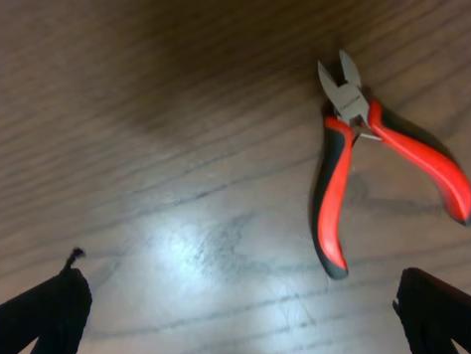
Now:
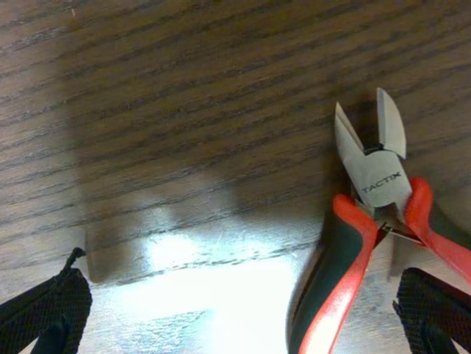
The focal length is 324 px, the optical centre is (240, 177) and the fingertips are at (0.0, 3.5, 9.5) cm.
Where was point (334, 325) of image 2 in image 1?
[337, 198]
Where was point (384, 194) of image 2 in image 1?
[353, 109]
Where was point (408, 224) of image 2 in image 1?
[371, 126]
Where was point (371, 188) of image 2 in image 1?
[344, 107]
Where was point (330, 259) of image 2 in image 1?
[328, 158]
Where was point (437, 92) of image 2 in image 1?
[376, 51]
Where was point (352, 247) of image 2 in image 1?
[339, 143]
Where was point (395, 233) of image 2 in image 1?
[365, 135]
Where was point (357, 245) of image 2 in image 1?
[342, 141]
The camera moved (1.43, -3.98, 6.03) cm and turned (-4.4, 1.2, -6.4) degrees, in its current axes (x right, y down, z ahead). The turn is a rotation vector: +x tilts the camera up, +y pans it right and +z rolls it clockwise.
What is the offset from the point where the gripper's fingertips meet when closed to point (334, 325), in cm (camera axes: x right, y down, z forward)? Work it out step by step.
Match in image 1: (337, 198)
Lens distortion: small
Corrected for the turn = (337, 198) rotated by (4.4, -1.2, 6.4) degrees = (328, 183)
Parallax in y = 183 - 325 = -142 px
Pixels from centre = 183 - 177 = 6 px
Depth = (focal length · move down - pixels from centre · move ahead) / parallax = (324 · (-3.98) - 6 · 6.03) / (-142) = (-1289.52 - 36.18) / (-142) = -1325.7 / (-142) = 9.3 cm
Right of the camera = (x - centre x) · depth / focal length = (334 - 240) · 9.3 / 324 = 2.7 cm
Down from the camera = (y - centre y) · depth / focal length = (325 - 177) · 9.3 / 324 = 4.2 cm
From the fingertips = (right, down, depth) - fingertips = (2.7, 4.2, 9.3) - (0.0, 3.5, 9.5) = (2.7, 0.7, -0.2) cm
Between the fingers? maybe
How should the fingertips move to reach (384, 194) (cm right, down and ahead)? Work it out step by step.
Match in image 1: (353, 109)
Lens distortion: small
Corrected for the turn = (353, 109) rotated by (4.4, -1.2, 6.4) degrees = (356, 96)
Parallax in y = 96 - 194 = -98 px
Pixels from centre = 96 - 177 = -81 px
Depth = (focal length · move down - pixels from centre · move ahead) / parallax = (324 · (-3.98) - (-81) · 6.03) / (-98) = (-1289.52 - (-488.43)) / (-98) = -801.09 / (-98) = 8.2 cm
Right of the camera = (x - centre x) · depth / focal length = (384 - 240) · 8.2 / 324 = 3.6 cm
Down from the camera = (y - centre y) · depth / focal length = (194 - 177) · 8.2 / 324 = 0.4 cm
From the fingertips = (right, down, depth) - fingertips = (3.6, 0.4, 8.2) - (0.0, 3.5, 9.5) = (3.6, -3.1, -1.3) cm
Between the fingers? no
